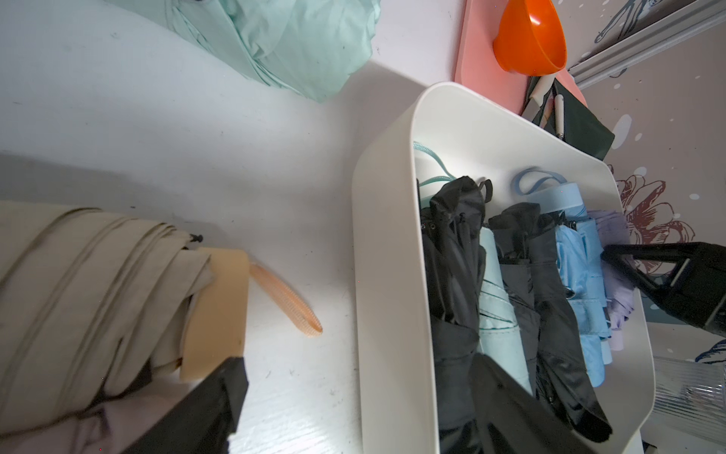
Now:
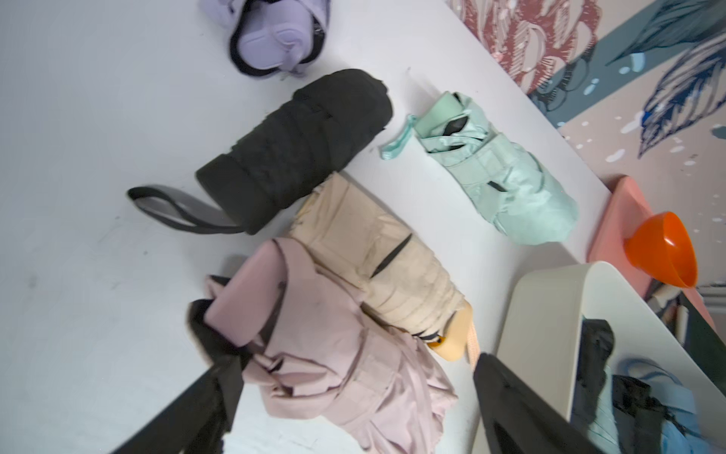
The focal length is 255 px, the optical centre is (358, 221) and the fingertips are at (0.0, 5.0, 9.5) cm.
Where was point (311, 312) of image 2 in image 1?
out of view
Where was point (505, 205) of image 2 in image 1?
[243, 33]
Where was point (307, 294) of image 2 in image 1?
out of view
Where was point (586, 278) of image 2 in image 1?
[413, 121]
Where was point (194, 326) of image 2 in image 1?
out of view
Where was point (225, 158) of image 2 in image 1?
out of view
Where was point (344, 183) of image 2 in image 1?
out of view
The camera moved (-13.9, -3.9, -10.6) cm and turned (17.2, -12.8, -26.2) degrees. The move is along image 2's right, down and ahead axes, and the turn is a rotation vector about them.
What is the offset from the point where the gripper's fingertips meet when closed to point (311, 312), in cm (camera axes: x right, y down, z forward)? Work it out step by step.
Same point in image 1: out of view, so can't triangulate
Depth ≈ 13.5 cm
Right of the camera ≈ -2.5 cm
Down from the camera ≈ 4.5 cm
From the fingertips = (right, down, depth) - fingertips = (-2.5, 4.5, 13.5) - (0.0, 5.0, 9.5) = (-2.5, -0.5, 4.0) cm
Between the fingers? no
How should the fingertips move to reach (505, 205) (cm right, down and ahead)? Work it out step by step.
Same point in image 1: (243, 33)
Lens distortion: small
With the camera's turn undone = (243, 33) rotated by (-17.2, 12.8, 26.2) degrees = (377, 122)
Disparity in x = 377 - 505 = -128 px
Pixels from centre = 377 - 358 = 19 px
Depth = (focal length * move right - pixels from centre * move ahead) / disparity = (255 * (-13.9) - 19 * (-10.6)) / (-128) = (-3544.5 - (-201.4)) / (-128) = -3343.1 / (-128) = 26.1 cm
Right of the camera = (x - centre x) * depth / focal length = (505 - 358) * 26.1 / 255 = 15.0 cm
Down from the camera = (y - centre y) * depth / focal length = (205 - 221) * 26.1 / 255 = -1.6 cm
From the fingertips = (right, down, depth) - fingertips = (15.0, -1.6, 26.1) - (0.0, 5.0, 9.5) = (15.0, -6.6, 16.6) cm
Between the fingers? no
